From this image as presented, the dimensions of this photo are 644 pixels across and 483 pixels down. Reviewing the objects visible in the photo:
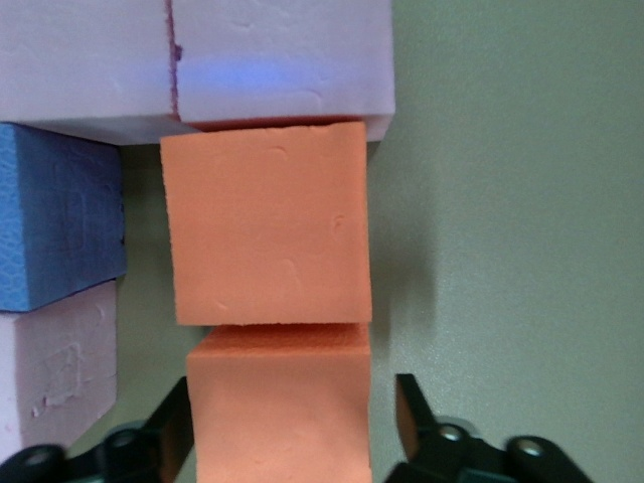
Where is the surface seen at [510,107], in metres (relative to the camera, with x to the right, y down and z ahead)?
(0.078, -0.057, 0.162)

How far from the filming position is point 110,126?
12.9 cm

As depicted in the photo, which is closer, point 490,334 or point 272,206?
point 272,206

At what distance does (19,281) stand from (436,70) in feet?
0.560

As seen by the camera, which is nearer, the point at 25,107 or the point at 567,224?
the point at 25,107

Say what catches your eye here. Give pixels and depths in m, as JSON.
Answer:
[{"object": "pale pink block", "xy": [281, 60], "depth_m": 0.109}, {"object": "blue-purple block", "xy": [56, 216], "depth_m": 0.135}, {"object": "end orange block", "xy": [279, 403], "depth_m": 0.125}]

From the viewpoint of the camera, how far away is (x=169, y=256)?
180mm

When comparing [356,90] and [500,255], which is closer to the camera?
[356,90]

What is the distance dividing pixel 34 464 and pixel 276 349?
0.067m

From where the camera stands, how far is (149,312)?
7.28 inches

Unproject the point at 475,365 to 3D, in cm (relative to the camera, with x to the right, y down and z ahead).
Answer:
(6.9, 5.6, 17.7)

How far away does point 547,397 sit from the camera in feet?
0.580

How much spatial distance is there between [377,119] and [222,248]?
60 millimetres

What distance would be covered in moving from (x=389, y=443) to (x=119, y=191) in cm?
17.2

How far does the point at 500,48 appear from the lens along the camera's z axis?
159 mm

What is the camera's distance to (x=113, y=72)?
4.43 inches

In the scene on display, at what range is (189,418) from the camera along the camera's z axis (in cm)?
14.0

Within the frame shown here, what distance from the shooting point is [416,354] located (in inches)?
7.04
